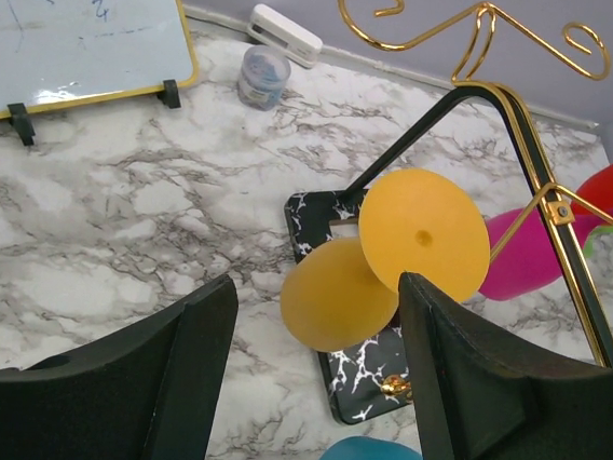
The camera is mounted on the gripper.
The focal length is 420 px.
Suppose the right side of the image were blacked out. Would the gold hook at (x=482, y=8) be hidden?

Yes.

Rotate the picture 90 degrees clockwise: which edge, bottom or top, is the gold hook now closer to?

Bottom.

